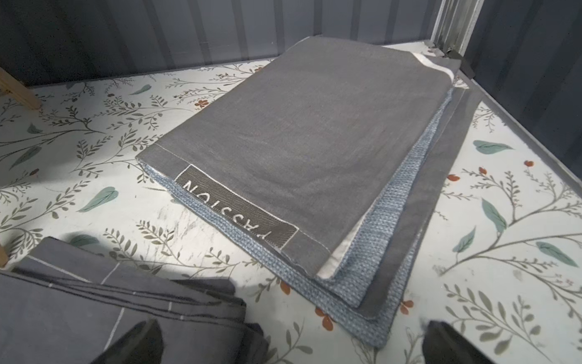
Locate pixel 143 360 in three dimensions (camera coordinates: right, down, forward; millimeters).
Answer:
(-45, 51, 87)

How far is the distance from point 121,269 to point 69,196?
0.102 m

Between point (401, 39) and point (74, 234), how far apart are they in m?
0.444

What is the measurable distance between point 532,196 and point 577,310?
0.284ft

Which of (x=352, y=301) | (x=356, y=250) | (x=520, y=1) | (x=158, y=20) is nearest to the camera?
(x=352, y=301)

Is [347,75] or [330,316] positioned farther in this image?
[347,75]

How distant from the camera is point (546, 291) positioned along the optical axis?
0.175 meters

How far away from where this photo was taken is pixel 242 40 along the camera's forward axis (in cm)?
40.2

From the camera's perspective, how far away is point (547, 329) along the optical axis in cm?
16.1

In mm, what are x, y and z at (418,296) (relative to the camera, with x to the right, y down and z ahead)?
(81, 67, 177)

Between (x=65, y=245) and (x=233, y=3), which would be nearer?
(x=65, y=245)

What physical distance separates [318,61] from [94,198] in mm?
278

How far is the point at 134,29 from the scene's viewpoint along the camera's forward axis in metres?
0.383

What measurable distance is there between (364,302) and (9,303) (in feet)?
0.720

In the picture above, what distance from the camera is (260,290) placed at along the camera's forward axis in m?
0.185

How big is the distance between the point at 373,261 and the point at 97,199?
0.232 m

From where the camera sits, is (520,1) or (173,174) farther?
(520,1)

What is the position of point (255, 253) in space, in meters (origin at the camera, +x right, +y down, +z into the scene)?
(-0.025, 0.047, 0.197)

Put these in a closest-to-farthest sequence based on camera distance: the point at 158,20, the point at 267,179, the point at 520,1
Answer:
the point at 267,179 < the point at 520,1 < the point at 158,20

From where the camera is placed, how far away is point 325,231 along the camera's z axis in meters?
0.190

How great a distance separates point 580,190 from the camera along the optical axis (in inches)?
9.13

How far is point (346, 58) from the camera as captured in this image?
1.155 feet

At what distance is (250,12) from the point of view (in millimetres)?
380
